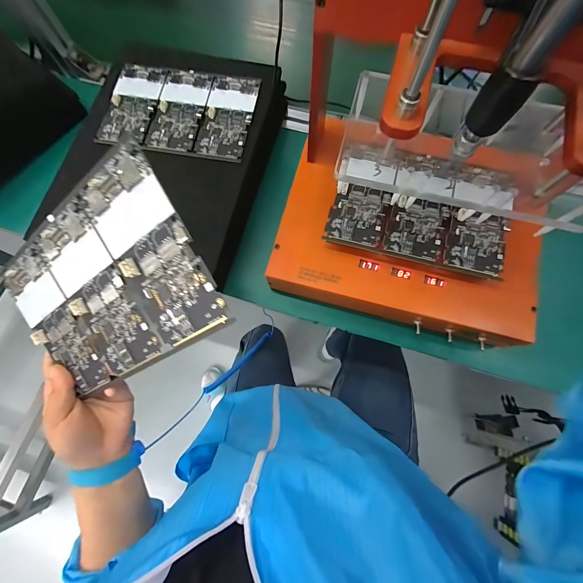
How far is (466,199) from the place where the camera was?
34.6cm

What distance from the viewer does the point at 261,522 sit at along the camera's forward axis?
20.9cm

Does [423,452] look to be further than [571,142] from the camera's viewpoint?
Yes

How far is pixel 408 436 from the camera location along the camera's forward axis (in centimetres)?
50.8

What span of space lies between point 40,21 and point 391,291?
66.6 cm

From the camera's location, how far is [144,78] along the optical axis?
431 mm

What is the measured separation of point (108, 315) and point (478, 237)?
386 mm

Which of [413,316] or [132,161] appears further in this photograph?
[413,316]

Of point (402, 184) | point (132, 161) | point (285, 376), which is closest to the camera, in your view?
point (132, 161)

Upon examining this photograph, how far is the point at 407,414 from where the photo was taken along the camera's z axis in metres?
0.530

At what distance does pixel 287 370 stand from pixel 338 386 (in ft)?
0.522

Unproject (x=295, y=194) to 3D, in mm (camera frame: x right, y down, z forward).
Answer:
(6, -127, 384)

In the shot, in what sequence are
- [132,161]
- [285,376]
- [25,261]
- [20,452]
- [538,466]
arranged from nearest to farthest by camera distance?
[132,161] → [538,466] → [25,261] → [285,376] → [20,452]

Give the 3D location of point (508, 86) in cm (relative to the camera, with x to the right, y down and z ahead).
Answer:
(14.4, -13.6, 19.4)

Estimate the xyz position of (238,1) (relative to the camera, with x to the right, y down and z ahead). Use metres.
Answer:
(-0.148, -0.807, 0.813)

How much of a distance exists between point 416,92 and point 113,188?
21.3 cm

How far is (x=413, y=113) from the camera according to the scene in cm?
20.4

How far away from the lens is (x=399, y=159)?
361 millimetres

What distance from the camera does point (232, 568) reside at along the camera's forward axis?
192 mm

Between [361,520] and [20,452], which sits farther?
[20,452]

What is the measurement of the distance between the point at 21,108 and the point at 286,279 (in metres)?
0.517

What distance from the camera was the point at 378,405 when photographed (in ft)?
1.694

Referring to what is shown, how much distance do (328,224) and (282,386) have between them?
0.271 m
